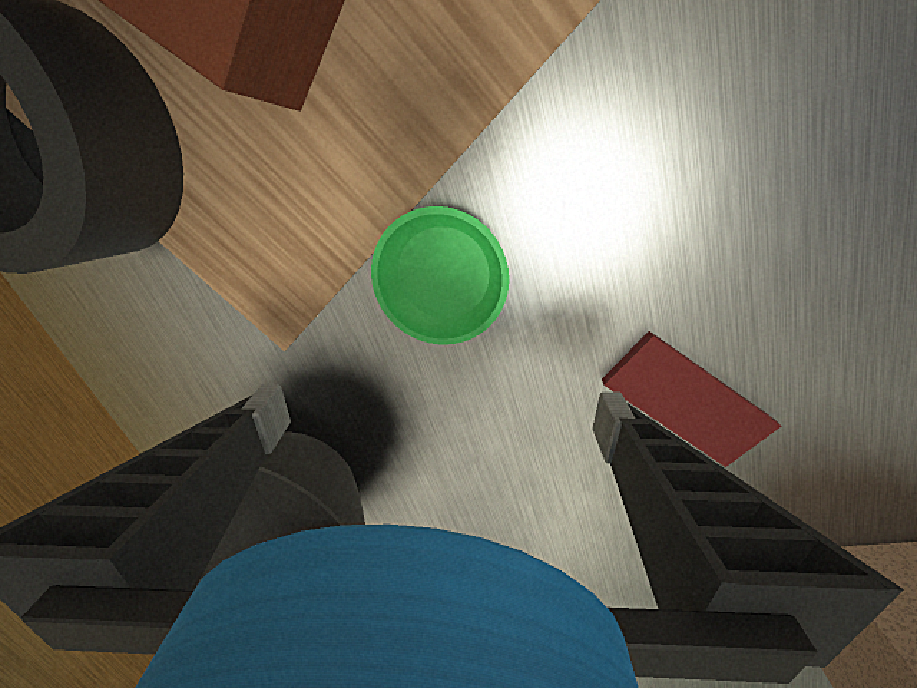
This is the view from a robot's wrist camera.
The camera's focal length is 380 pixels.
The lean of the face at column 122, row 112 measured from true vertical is 0°.
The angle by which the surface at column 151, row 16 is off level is 0°.
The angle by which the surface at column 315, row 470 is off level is 65°.
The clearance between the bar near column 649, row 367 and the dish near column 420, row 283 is 7 centimeters.
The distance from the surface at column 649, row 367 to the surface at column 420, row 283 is 12 centimeters.
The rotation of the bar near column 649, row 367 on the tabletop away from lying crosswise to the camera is 33°.
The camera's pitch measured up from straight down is 25°.
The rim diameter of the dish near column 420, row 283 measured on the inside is 6 centimeters.
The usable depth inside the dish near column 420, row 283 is 1 centimeter.
